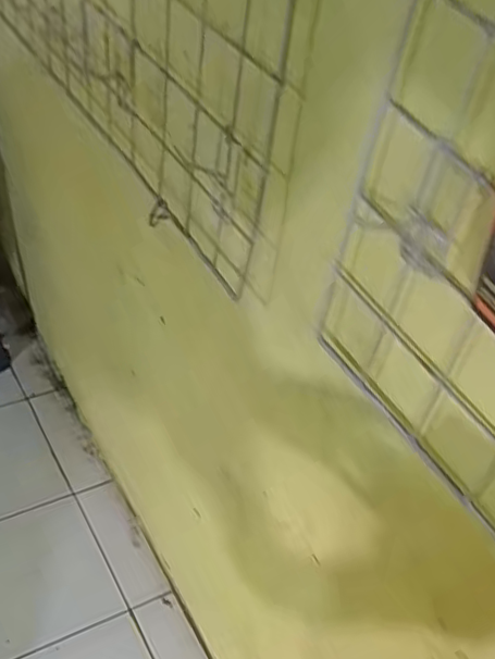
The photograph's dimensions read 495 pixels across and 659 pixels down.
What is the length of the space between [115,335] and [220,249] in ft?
1.791

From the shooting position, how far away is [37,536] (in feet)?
4.259

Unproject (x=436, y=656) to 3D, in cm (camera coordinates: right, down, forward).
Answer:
(15.2, 26.1, 48.6)

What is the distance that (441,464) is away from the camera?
0.440 meters

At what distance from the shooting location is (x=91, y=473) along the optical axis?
143.2 cm

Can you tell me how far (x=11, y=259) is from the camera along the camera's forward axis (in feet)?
6.093

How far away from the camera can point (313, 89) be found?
0.487 metres

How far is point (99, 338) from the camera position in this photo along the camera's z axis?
1163mm

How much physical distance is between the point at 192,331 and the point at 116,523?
55.4cm

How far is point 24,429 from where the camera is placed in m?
1.510

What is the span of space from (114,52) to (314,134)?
10.62 inches

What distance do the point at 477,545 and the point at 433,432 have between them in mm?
95

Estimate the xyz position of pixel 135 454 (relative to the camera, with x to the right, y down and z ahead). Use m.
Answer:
(-0.211, 0.243, 1.236)

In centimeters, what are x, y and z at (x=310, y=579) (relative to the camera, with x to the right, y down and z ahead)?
(6.5, 26.1, 65.0)

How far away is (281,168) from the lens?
52.9 centimetres

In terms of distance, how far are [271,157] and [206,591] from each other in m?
0.953

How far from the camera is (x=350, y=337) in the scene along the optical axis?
515mm
